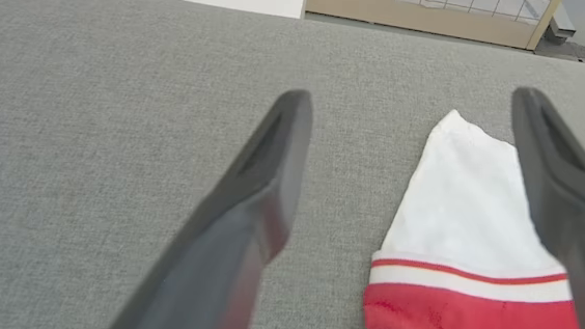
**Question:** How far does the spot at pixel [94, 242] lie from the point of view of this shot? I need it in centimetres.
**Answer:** About 27.3 centimetres

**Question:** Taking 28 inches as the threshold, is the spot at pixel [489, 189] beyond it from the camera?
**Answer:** No

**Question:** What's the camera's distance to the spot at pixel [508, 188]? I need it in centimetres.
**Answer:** About 30.1 centimetres

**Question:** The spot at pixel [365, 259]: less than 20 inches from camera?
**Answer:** Yes

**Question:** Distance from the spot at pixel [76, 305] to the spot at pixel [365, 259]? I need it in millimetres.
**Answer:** About 133 millimetres

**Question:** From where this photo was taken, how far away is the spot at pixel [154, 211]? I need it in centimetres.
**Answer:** About 28.5 centimetres

